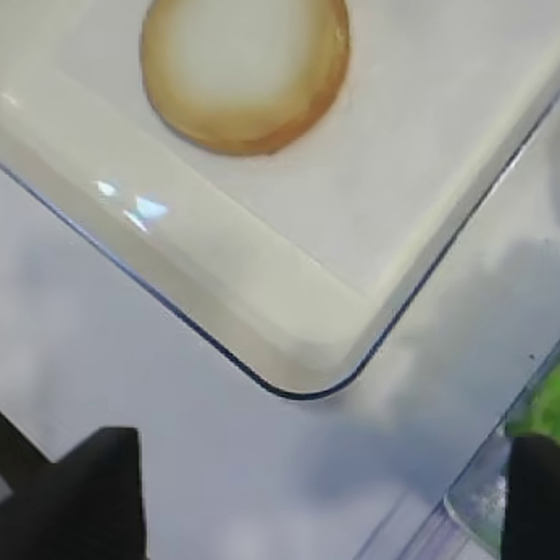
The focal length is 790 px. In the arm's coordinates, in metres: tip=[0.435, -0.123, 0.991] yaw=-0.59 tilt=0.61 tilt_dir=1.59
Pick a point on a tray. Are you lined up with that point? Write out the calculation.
Tray: at (289, 254)
Going straight down, the gripper lands at: (507, 430)
Offset right in the image ~ -0.088 m
Offset up in the image ~ 0.070 m
Image right, in the arm's axes = (cos(yaw), sin(yaw)) = (cos(-0.59), sin(-0.59)) = (0.831, -0.556)
Image up, in the arm's axes = (-sin(yaw), cos(yaw)) = (0.556, 0.831)
Move = offset right * image right + offset up * image up = -0.088 * (0.831, -0.556) + 0.070 * (0.556, 0.831) = (-0.034, 0.107) m
Target = tip + move = (0.435, -0.123) + (-0.034, 0.107) = (0.401, -0.016) m
Length of the move = sqrt((-0.034)**2 + 0.107**2) = 0.112 m
Lined up (within 0.02 m)? 0.112 >= 0.02, so no
